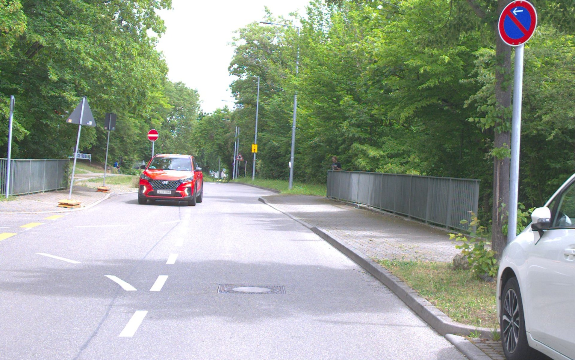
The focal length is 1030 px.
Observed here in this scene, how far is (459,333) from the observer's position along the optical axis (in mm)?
8855

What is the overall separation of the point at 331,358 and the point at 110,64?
88.0ft

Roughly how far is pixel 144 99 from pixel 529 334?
3235cm

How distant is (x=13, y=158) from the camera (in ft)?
116

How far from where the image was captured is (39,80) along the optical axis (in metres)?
33.3

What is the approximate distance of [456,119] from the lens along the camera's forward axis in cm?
2404

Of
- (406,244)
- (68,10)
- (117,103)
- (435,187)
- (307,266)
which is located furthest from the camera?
(117,103)

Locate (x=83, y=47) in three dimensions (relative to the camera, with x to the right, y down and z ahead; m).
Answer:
(-6.23, -3.95, 31.68)

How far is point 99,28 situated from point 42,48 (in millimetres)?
5769

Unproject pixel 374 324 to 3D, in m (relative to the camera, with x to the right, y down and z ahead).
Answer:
(0.85, 1.41, 9.83)

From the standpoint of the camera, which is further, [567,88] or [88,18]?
[88,18]

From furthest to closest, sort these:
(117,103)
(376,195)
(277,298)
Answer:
(117,103) > (376,195) > (277,298)

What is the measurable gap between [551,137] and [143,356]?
1252 cm

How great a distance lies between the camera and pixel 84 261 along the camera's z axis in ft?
48.5

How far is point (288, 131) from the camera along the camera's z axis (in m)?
73.5

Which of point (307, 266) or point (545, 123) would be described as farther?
point (545, 123)

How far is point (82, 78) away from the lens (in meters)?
33.0

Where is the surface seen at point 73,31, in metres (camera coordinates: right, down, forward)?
(-6.72, -4.57, 32.56)

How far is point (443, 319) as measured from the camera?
9477 millimetres

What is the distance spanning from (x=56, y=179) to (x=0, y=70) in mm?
4105

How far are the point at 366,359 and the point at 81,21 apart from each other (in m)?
27.1

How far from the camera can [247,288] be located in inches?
489

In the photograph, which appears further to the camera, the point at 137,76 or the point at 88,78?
the point at 137,76
